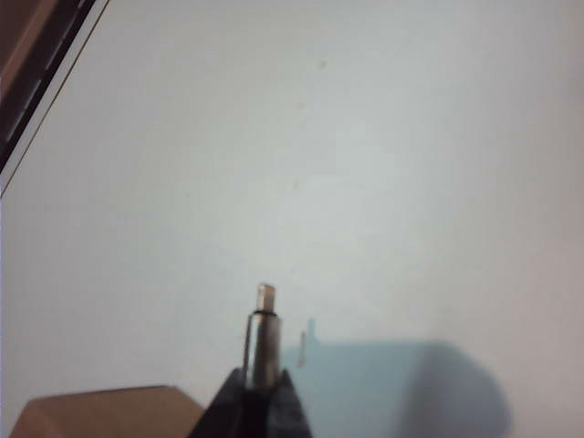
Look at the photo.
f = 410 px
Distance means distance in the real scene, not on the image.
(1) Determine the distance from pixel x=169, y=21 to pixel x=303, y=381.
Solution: ~0.234 m
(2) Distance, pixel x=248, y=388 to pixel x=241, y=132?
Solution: ~0.146 m
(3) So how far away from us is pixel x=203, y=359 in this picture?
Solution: ~0.184 m
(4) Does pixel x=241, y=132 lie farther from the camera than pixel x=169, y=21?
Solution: no
